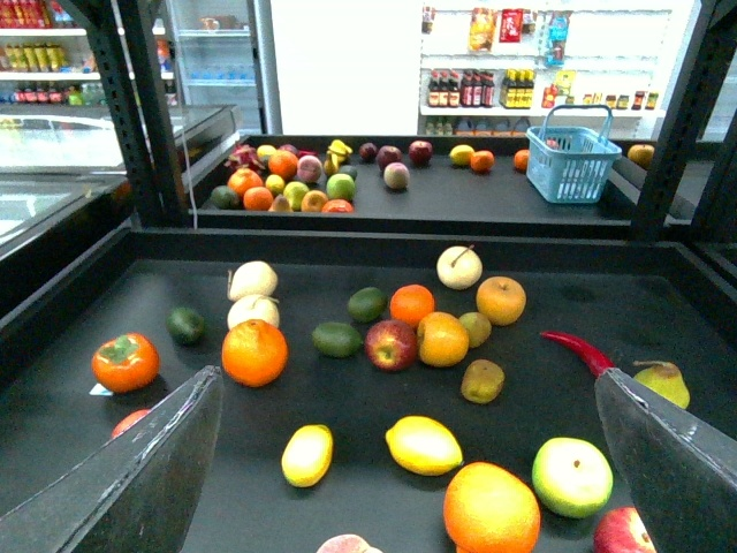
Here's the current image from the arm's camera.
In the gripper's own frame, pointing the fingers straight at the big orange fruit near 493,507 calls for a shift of 11.4 centimeters to the right and 34.5 centimeters down.
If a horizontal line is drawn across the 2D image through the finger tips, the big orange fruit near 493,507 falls below it.
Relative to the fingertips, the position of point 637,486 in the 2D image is lower.
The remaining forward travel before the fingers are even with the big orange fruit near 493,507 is 20.0 centimeters.
